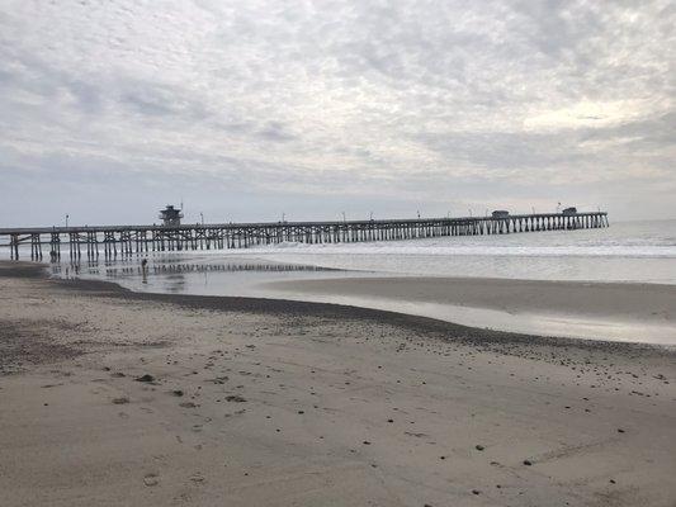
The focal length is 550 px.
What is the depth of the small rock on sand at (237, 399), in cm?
507.4
